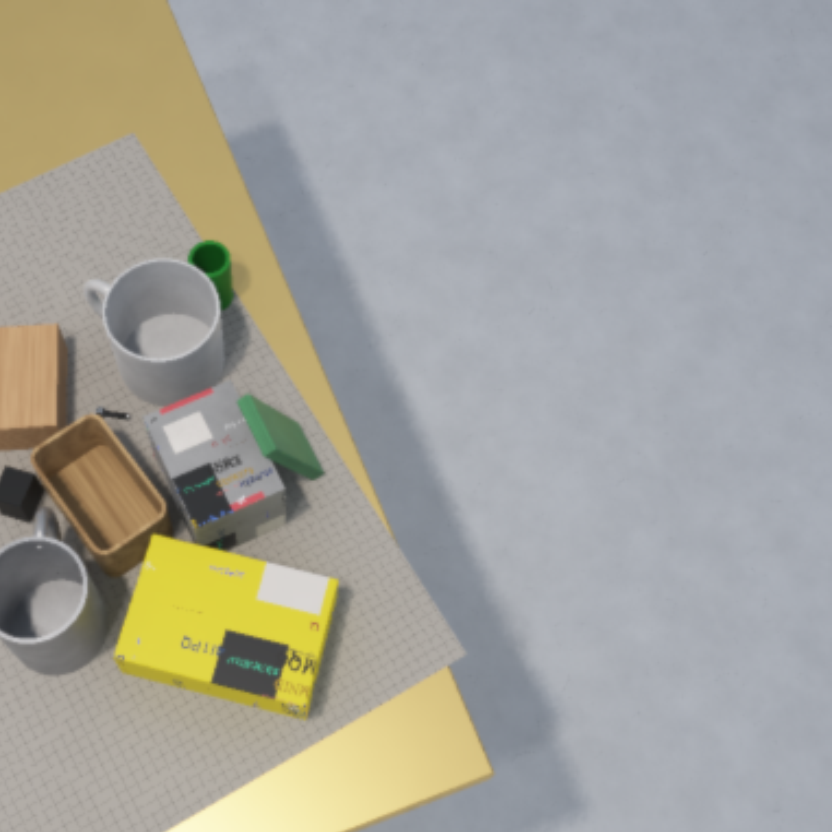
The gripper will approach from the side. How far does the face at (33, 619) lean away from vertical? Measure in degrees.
90
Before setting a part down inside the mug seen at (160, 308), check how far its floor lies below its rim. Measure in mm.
86
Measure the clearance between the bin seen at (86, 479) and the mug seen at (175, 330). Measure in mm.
47
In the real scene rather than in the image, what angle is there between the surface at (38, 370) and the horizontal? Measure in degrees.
0
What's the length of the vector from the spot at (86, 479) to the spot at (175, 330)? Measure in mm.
154
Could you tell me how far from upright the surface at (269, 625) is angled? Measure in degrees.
90
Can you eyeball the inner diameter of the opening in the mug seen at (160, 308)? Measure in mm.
89
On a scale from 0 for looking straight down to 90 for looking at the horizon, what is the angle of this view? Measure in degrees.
25
